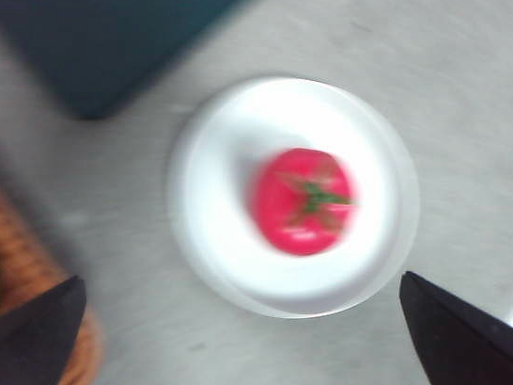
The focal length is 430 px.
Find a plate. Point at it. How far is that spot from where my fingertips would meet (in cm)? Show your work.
Where the fingertips would meet: pixel (248, 285), depth ~ 12.3 cm
Plate: pixel (210, 240), depth ~ 33.5 cm
Forward = object depth - fingertip depth = 33.5 - 12.3 = 21.2 cm
Right of the fingertips ~ -2.8 cm
Down from the fingertips ~ 1.5 cm
Straight-line distance = sqrt(forward**2 + right**2 + down**2) = sqrt(21.2**2 + (-2.8)**2 + 1.5**2) = 21.4 cm
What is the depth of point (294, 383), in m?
0.332
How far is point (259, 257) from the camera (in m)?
0.338
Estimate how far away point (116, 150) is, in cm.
34.3
